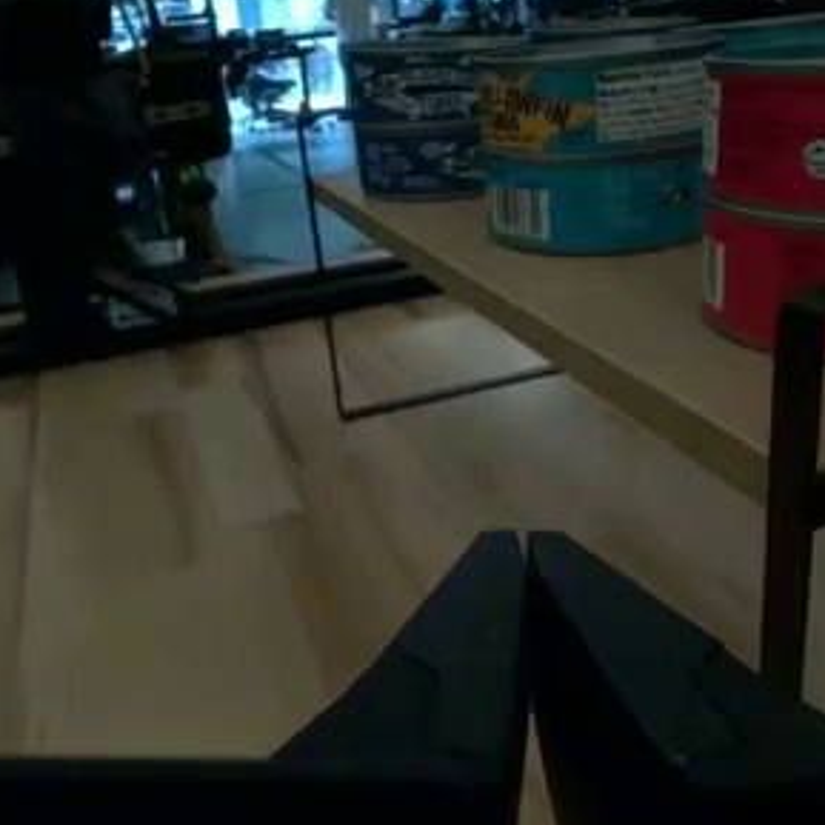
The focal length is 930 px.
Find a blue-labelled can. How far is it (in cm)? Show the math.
Location: (578, 95)
Edge pixels: (595, 42), (606, 156)
Size in the image = √((606 − 595)² + (156 − 42)²) = 115 px
Real size ≈ 3.5 cm
Distance from the camera = focal length × real size ÷ size in the image = 930 × 3.5 ÷ 115 = 28.3 cm
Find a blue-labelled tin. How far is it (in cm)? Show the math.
Location: (615, 204)
Edge pixels: (592, 159), (596, 253)
Size in the image = √((596 − 592)² + (253 − 159)²) = 94 px
Real size ≈ 3.1 cm
Distance from the camera = focal length × real size ÷ size in the image = 930 × 3.1 ÷ 94 = 30.7 cm
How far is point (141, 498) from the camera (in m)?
0.50
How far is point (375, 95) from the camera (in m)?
0.42
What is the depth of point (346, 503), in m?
0.47
